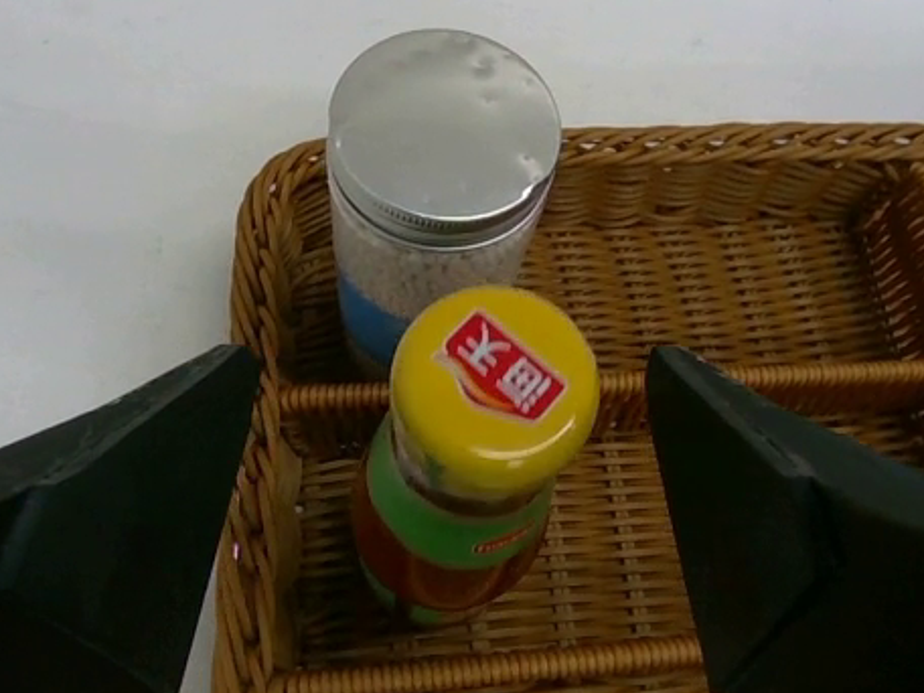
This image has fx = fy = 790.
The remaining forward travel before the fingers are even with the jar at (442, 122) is 6.7cm.
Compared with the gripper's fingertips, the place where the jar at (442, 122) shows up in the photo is higher.
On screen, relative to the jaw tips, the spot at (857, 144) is higher.
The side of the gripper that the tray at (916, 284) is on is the right.
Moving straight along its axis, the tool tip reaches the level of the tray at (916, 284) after 12.3cm.
